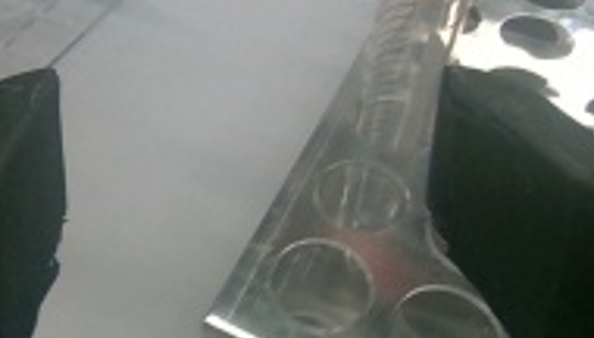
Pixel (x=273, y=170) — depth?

0.244 m

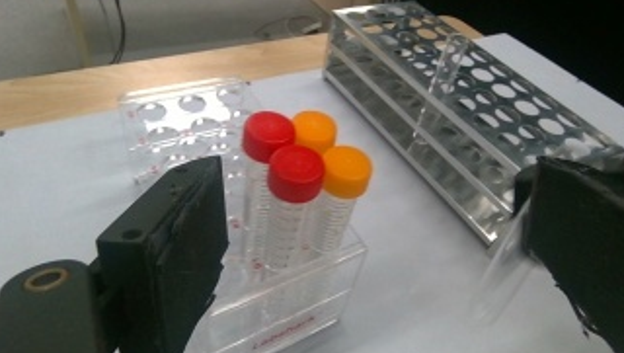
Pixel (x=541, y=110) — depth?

0.310 m

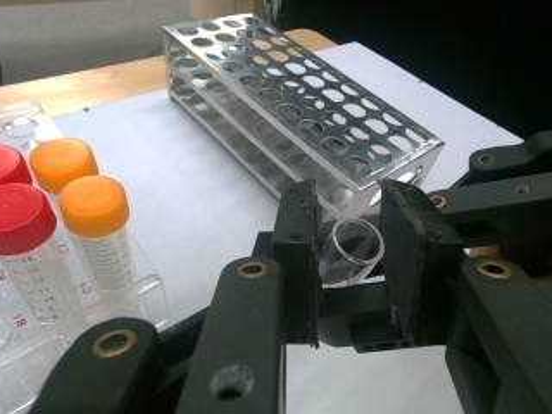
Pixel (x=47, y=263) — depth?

0.134 m

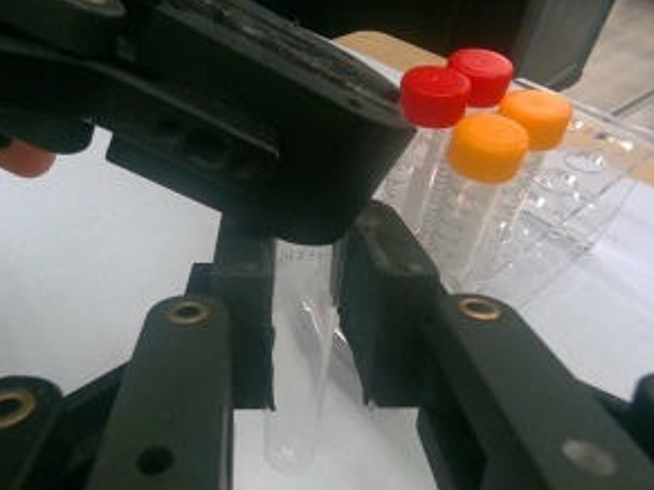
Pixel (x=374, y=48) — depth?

0.527 m

